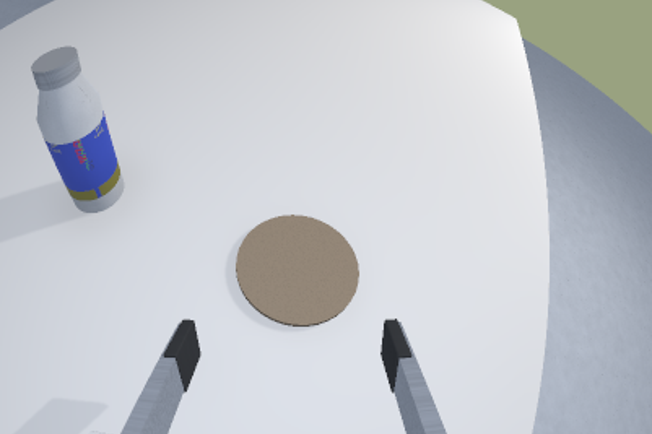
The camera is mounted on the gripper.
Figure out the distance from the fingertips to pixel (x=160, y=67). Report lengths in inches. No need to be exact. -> I estimate 14 inches.
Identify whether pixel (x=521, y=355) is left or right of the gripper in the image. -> Should be right.
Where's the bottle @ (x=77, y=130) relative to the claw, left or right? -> I'm going with left.
